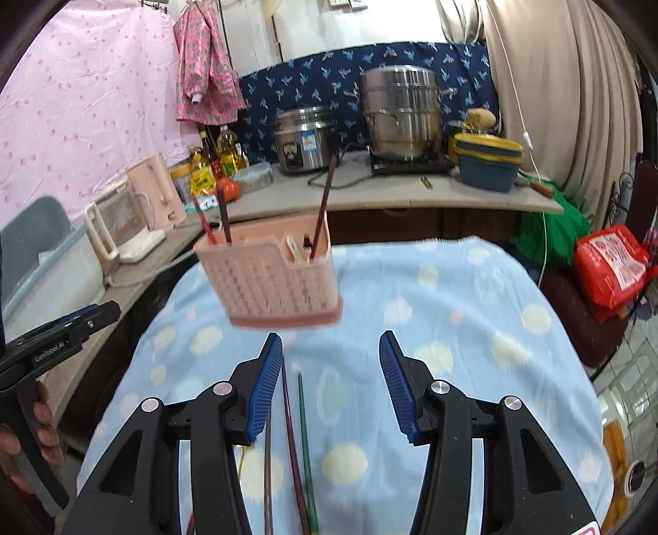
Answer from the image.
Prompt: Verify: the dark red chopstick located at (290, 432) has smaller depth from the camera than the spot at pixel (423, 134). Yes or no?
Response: Yes.

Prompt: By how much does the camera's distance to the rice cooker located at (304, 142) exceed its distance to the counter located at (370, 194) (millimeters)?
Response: Approximately 159 mm.

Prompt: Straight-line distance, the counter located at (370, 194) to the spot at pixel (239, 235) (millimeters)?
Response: Approximately 428 mm.

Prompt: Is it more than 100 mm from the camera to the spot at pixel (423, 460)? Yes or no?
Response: Yes.

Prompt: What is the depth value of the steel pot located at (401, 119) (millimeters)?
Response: Approximately 645 mm.

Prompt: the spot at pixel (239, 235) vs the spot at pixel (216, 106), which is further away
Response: The spot at pixel (216, 106).

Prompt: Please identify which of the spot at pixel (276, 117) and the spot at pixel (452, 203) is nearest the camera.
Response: The spot at pixel (452, 203).

